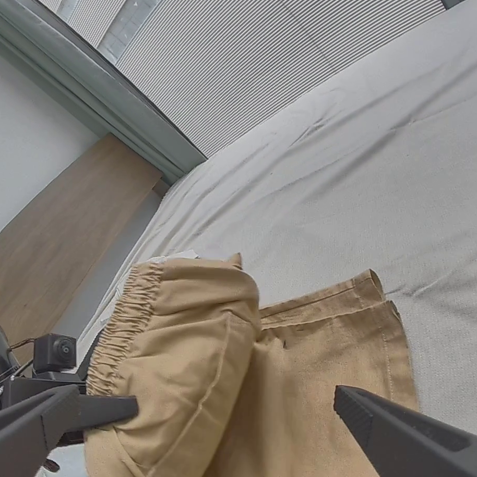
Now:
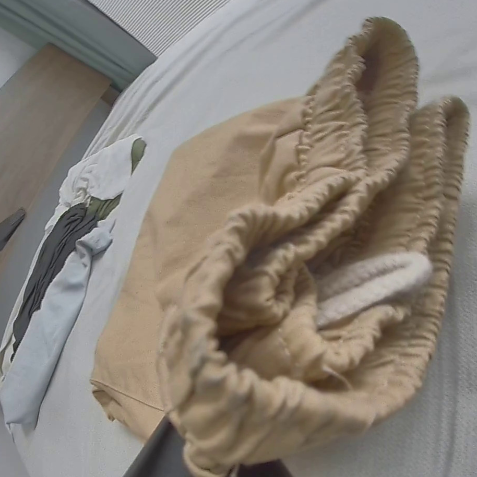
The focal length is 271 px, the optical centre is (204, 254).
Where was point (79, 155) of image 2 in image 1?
[130, 243]
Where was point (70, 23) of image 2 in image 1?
[130, 119]
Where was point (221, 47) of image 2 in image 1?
[272, 182]
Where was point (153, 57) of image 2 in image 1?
[203, 157]
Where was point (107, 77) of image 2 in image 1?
[159, 170]
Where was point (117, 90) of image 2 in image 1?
[167, 184]
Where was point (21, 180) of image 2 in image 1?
[75, 261]
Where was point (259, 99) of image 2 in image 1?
[310, 264]
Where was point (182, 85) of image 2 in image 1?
[236, 211]
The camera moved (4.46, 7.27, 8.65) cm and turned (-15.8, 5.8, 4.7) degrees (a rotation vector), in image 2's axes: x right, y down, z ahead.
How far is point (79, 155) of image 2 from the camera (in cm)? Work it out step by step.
Match in image 1: (130, 243)
Lens distortion: too large to triangulate
Estimated depth: about 110.0 cm
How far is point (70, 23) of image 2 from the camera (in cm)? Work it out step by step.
Match in image 1: (130, 119)
Lens distortion: too large to triangulate
Estimated depth: about 89.6 cm
